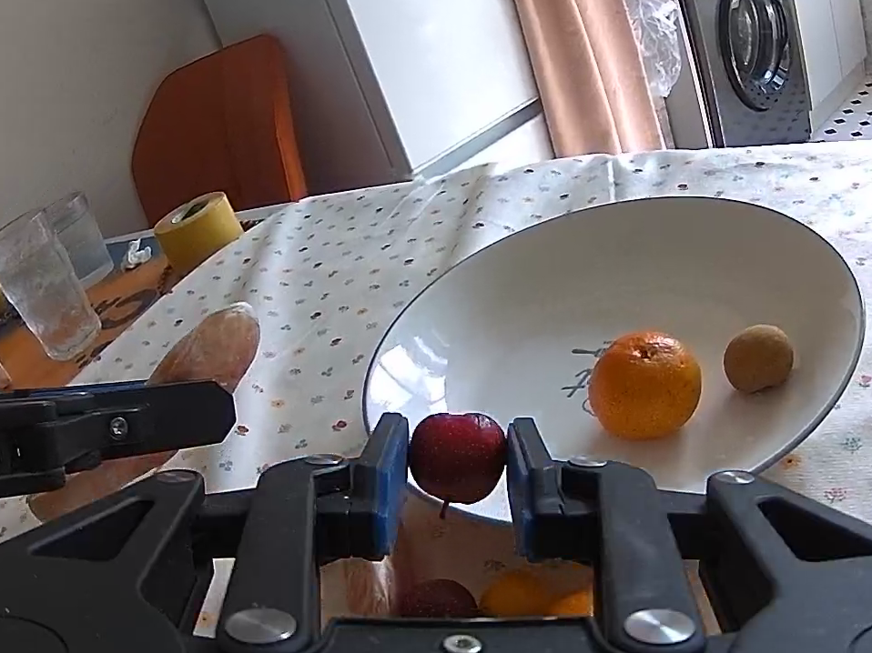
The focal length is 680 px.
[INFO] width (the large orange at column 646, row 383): 1.7 inches.
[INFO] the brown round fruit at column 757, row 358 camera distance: 9.4 inches.
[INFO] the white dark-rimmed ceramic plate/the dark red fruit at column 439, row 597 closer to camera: The dark red fruit.
